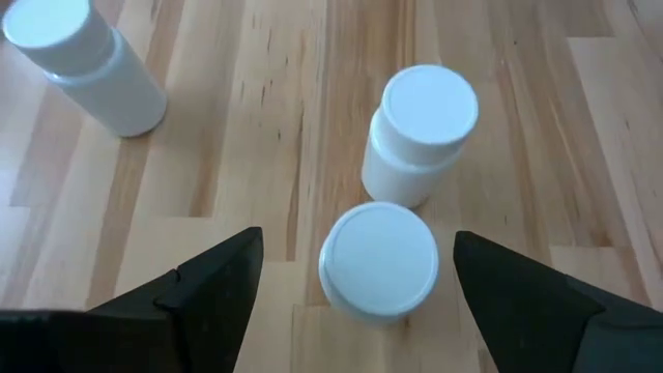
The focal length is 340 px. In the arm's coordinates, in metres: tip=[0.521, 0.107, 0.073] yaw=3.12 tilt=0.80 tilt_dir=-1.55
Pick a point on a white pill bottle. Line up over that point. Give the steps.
White pill bottle: at (378, 258)
Going straight down, the gripper lands at: (364, 248)
Error right in the picture ≈ 0.003 m
Error up in the picture ≈ -0.004 m
Picture right, in the arm's axes = (cos(yaw), sin(yaw)) = (cos(3.12), sin(3.12)) = (-1.000, 0.022)
Picture up, in the arm's axes = (-sin(yaw), cos(yaw)) = (-0.022, -1.000)
Move = error right * picture right + error up * picture up = 0.003 * (-1.000, 0.022) + (-0.004) * (-0.022, -1.000) = (-0.003, 0.004) m
New position = tip + move = (0.521, 0.107) + (-0.003, 0.004) = (0.518, 0.111) m
Distance to move = sqrt((-0.003)^2 + 0.004^2) = 0.005 m
Already lined up (within 0.02 m)? 0.005 < 0.02, so yes
